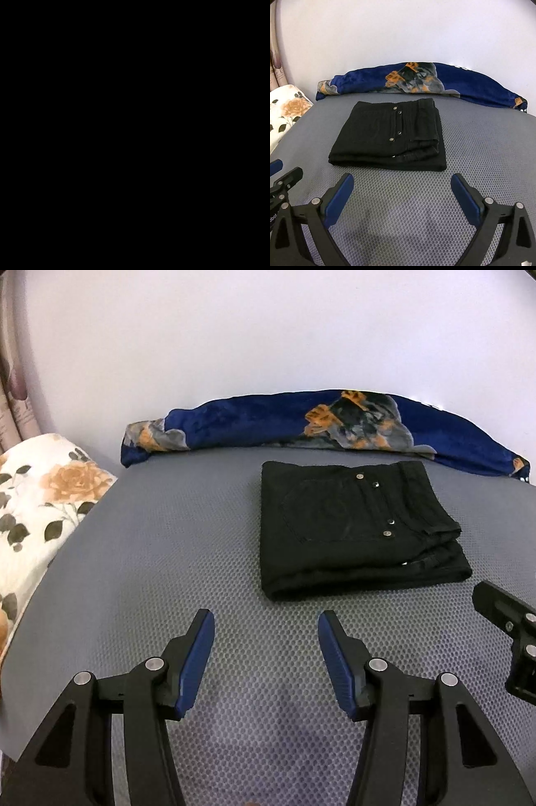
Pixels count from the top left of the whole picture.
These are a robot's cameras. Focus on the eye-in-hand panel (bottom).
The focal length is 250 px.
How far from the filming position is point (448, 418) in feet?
1.340

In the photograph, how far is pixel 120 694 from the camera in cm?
6.2

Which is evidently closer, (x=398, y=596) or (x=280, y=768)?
(x=280, y=768)

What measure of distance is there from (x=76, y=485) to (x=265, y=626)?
0.516 metres

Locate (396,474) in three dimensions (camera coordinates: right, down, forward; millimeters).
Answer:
(186, -94, 329)

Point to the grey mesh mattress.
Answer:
(181,538)

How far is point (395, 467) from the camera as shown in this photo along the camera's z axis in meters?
0.336

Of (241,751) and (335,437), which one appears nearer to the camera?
(241,751)

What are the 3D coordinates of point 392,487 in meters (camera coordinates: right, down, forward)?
(0.173, -0.071, 0.320)

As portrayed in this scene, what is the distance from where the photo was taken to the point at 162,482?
17.71 inches

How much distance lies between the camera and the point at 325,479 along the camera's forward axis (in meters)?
0.354

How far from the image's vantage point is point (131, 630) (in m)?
0.236

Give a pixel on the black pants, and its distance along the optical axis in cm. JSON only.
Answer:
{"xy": [354, 528], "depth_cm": 29.4}

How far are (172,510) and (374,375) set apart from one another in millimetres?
497

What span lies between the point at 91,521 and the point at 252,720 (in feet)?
1.392

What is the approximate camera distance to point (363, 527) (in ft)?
0.961

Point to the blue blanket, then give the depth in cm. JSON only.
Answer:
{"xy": [305, 422], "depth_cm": 45.4}

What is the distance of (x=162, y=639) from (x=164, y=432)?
1.493 ft

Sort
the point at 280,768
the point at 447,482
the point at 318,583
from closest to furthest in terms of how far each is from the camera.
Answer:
1. the point at 280,768
2. the point at 318,583
3. the point at 447,482

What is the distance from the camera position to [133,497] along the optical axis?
1.398 ft
